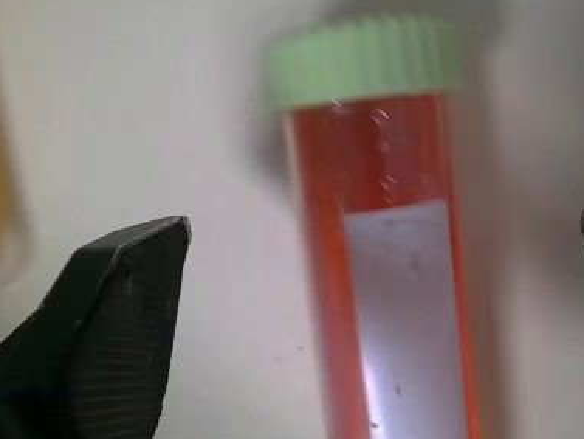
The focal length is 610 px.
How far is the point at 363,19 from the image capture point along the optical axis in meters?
0.116

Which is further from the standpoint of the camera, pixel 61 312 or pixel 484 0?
pixel 484 0

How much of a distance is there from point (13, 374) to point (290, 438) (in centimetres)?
7.4

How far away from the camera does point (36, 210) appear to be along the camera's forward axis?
142 mm

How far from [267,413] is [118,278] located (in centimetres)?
6.1

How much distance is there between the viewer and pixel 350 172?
0.319ft

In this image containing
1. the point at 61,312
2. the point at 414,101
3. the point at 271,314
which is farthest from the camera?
the point at 271,314

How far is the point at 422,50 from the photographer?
93mm

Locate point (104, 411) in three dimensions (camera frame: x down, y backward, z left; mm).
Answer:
(22, -72, 21)

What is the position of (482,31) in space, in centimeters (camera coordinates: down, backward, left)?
(-3.4, -11.0, -3.5)

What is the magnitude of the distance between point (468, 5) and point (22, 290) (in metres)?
0.115

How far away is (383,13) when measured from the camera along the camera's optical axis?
11.4cm

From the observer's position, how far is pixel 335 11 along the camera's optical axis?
0.383 ft

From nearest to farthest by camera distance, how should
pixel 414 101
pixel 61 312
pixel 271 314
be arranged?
1. pixel 61 312
2. pixel 414 101
3. pixel 271 314

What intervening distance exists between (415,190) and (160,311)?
0.143ft

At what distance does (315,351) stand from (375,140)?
4.7cm

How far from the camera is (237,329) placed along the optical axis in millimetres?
124

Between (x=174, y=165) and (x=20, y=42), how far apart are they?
4.6cm

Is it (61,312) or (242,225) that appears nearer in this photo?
(61,312)

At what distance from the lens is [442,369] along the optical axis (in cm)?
9.5

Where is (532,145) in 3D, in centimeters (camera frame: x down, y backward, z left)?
(-1.4, -11.0, -4.4)

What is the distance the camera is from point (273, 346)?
12.3 cm

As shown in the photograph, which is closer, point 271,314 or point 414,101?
point 414,101
